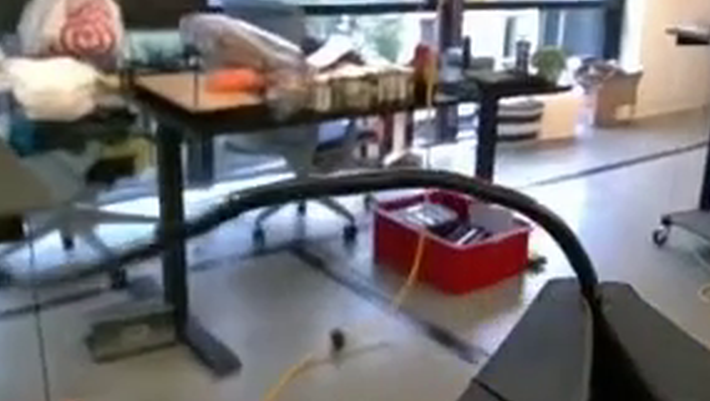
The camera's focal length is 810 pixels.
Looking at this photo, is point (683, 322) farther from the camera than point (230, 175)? no
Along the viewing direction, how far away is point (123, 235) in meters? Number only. 3.4
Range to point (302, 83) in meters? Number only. 2.5
